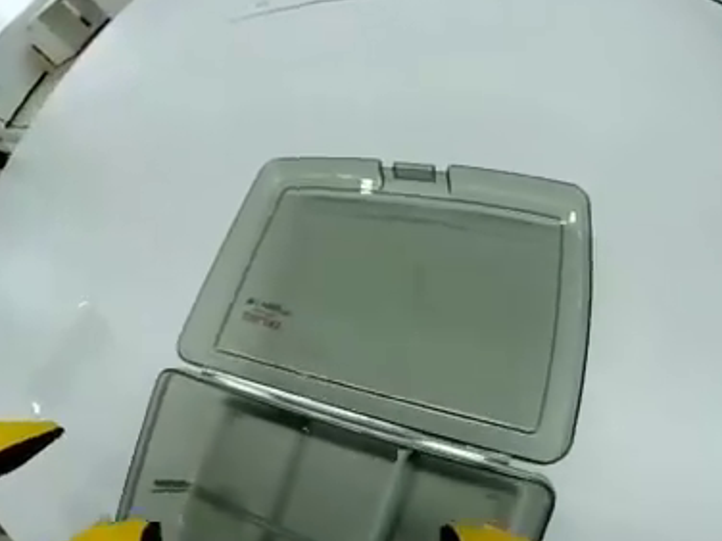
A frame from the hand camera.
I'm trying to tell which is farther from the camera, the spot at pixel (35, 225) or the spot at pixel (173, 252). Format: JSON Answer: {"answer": "spot at pixel (35, 225)"}
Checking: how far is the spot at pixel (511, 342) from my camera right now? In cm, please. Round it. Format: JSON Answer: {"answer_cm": 14}
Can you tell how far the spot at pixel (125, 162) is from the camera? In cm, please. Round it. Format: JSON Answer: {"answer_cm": 32}
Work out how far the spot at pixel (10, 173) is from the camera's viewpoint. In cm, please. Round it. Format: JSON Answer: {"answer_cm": 46}
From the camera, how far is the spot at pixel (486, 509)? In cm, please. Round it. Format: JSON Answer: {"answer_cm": 14}
